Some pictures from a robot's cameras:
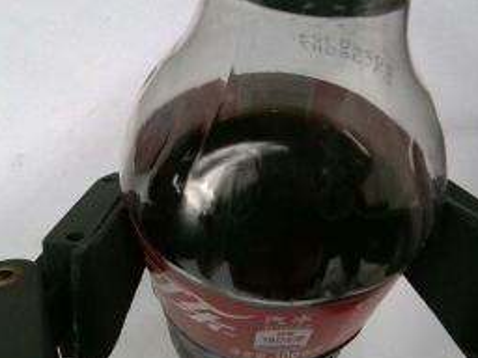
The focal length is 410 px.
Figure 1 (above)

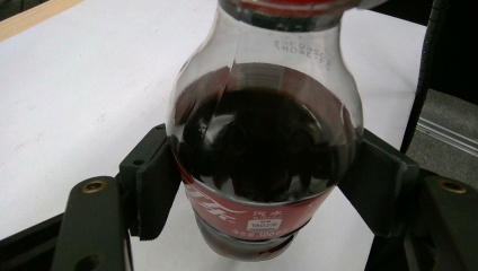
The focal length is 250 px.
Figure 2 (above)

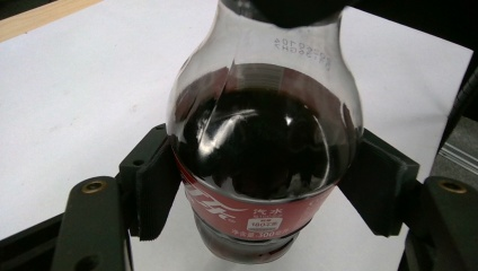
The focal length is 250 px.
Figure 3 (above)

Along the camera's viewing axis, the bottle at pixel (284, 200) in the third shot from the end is 7 centimetres out.
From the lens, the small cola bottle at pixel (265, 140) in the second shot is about 7 centimetres away.
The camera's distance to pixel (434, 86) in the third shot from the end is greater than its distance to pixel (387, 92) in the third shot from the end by 24 centimetres.
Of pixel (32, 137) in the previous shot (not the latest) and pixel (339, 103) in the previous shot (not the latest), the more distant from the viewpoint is pixel (32, 137) in the previous shot (not the latest).
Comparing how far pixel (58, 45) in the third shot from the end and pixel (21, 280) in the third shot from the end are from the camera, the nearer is pixel (21, 280) in the third shot from the end.
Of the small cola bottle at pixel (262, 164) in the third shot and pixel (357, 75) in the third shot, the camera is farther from pixel (357, 75) in the third shot.
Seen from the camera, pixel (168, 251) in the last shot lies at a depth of 18 centimetres.
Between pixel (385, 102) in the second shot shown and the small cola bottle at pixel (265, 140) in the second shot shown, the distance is 26 centimetres.
